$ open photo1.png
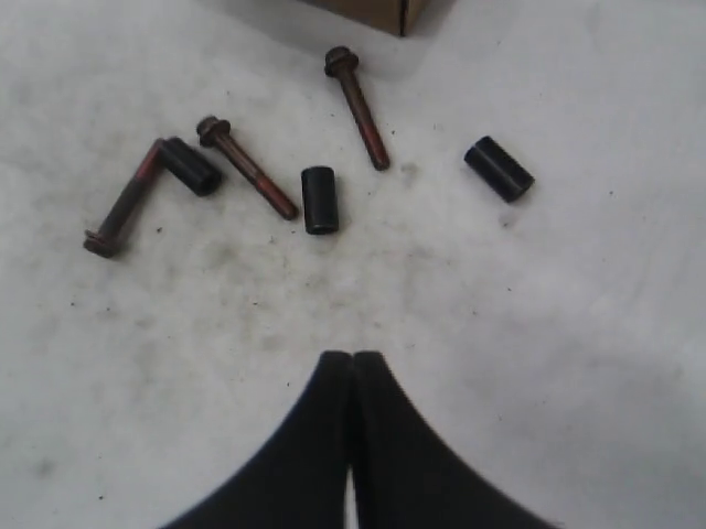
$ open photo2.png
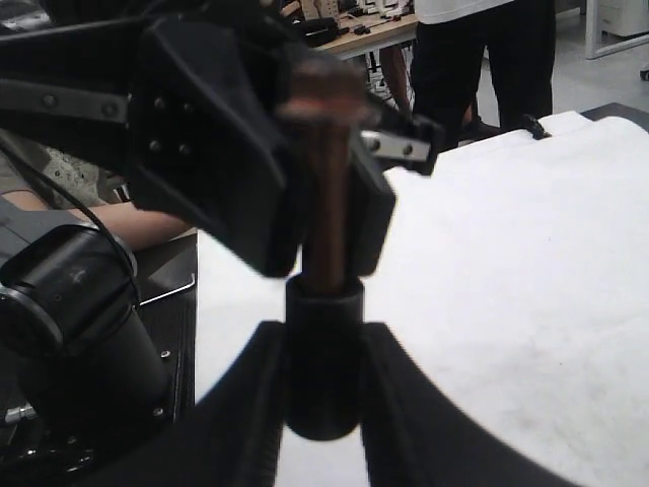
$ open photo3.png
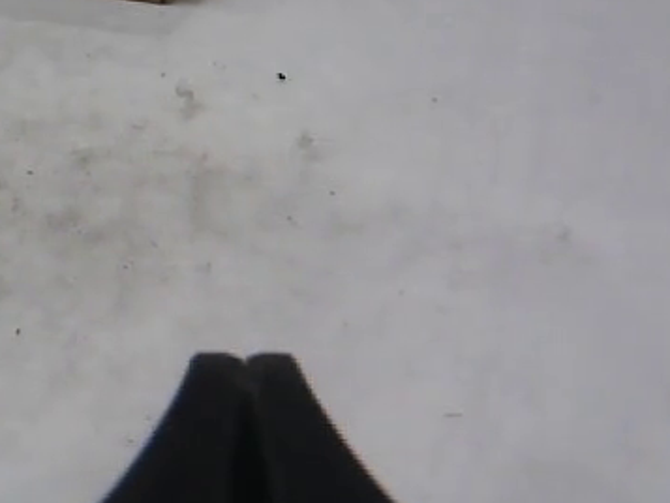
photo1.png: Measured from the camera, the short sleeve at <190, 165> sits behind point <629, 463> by 5.0 centimeters.
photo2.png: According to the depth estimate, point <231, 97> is 12.3 centimeters from the camera.
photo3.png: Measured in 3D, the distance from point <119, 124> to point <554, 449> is 20.7 centimeters.
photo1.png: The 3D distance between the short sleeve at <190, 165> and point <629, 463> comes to 25.9 centimeters.
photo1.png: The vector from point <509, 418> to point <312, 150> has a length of 17.2 centimeters.
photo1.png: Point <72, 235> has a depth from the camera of 31.0 centimeters.
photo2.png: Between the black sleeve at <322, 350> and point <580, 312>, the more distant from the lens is point <580, 312>.
